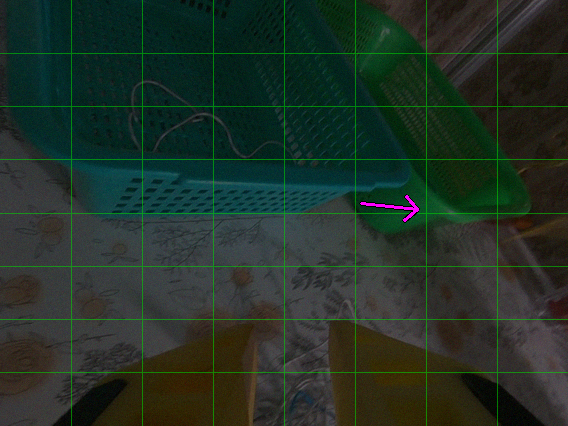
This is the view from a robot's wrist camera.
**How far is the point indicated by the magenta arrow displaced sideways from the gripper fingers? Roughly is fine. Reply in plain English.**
The left/right gap between the gripper fingers and the point indicated by the magenta arrow measures 12 cm to the right.

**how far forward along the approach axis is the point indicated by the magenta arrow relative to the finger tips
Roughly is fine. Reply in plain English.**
The fingertips would draw level with the point indicated by the magenta arrow after a forward move of 22 cm.

